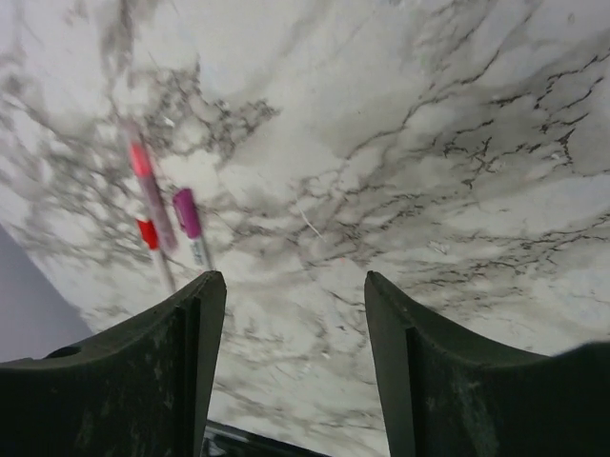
A stop to keep the pink pen at pixel (140, 162) from being shoved away by the gripper should go on which side of the pink pen at pixel (140, 162), right or left, in the camera's view?
left
Which answer, left or right, is the true side of the gripper where the red cap at pixel (147, 228) sits in the camera view?
left
